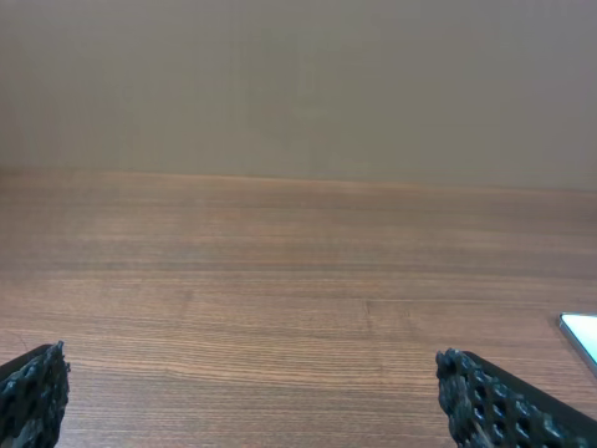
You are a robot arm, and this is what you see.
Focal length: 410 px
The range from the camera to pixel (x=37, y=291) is 14.2 in.
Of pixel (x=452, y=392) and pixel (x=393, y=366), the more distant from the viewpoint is pixel (x=393, y=366).
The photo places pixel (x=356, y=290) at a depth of 15.9 in.
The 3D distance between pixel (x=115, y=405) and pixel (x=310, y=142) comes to 17.6 in.
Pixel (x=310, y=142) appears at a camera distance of 24.1 in.
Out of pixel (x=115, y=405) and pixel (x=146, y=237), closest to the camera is pixel (x=115, y=405).
